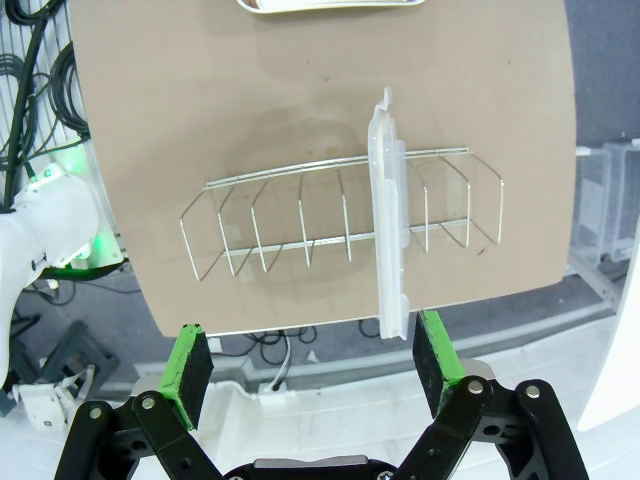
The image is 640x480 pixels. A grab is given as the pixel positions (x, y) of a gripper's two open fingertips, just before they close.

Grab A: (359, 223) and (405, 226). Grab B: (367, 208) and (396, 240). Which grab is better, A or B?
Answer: A

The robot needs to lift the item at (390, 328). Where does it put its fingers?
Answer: [[356, 229], [408, 223]]

